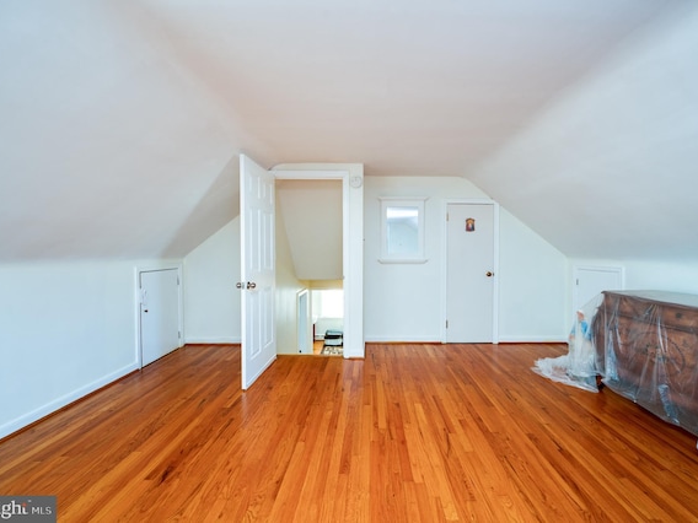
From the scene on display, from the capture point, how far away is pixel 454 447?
5.78 feet

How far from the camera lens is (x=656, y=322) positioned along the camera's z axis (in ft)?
6.49

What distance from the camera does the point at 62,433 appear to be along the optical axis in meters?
2.04

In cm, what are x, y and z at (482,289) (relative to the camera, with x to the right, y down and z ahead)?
(172, 35, 371)

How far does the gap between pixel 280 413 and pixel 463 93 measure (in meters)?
2.49

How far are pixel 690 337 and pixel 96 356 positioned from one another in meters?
4.40

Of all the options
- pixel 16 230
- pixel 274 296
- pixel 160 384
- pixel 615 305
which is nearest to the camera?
pixel 16 230

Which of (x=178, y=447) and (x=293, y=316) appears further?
(x=293, y=316)

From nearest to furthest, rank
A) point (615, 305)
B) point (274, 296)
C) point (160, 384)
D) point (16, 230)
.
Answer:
point (16, 230)
point (615, 305)
point (160, 384)
point (274, 296)

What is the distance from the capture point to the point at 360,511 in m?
1.35

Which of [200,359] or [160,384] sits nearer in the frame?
[160,384]

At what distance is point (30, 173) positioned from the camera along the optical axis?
1596mm

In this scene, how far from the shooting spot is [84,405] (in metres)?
2.42

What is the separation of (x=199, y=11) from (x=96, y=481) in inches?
90.3

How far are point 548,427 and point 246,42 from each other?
2.87 m

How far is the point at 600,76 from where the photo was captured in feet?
4.98

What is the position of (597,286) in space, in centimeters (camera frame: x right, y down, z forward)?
(280, 28, 318)

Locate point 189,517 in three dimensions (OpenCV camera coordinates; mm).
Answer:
(-702, 1142, 1372)

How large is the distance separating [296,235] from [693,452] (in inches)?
163

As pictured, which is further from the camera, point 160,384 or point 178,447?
point 160,384

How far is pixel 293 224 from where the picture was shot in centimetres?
416

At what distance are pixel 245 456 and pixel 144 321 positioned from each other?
211cm

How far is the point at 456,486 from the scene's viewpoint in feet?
4.82
